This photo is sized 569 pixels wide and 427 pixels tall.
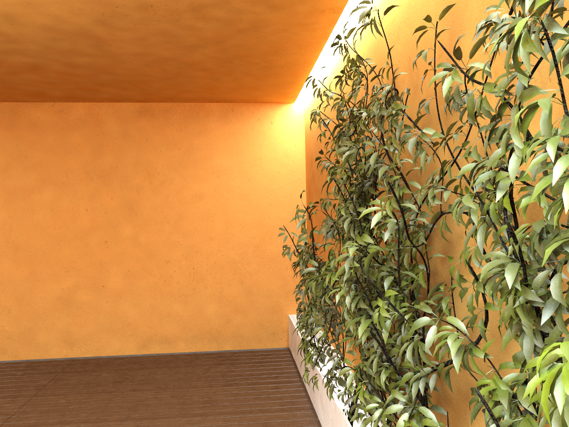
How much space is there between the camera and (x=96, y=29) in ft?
11.7

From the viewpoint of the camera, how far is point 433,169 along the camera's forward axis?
7.15 ft

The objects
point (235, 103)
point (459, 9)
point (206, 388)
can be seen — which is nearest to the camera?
point (459, 9)

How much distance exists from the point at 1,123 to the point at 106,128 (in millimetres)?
1179

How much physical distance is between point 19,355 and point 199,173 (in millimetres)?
2980

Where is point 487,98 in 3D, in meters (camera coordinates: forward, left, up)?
(1.71, -0.70, 0.40)

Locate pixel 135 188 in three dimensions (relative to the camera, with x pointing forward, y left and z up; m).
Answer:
(5.87, 1.78, 0.29)

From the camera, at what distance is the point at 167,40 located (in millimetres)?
3819

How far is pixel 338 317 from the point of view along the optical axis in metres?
3.01

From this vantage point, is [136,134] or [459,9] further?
[136,134]

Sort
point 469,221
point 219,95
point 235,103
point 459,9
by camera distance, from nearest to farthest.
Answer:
1. point 469,221
2. point 459,9
3. point 219,95
4. point 235,103

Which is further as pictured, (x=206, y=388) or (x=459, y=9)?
(x=206, y=388)

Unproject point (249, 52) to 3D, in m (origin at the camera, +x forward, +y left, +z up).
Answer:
(4.15, 0.30, 1.35)

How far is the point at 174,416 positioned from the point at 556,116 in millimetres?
3661

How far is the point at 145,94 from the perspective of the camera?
5509 millimetres

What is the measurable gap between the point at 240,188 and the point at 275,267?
1.05 m

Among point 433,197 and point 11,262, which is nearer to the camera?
point 433,197

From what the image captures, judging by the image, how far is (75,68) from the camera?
4.48m

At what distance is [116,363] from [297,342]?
2.06m

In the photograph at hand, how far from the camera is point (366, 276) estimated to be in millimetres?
1601

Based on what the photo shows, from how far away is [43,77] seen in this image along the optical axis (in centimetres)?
476

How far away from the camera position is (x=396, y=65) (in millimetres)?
2645

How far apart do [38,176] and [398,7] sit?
4745 millimetres
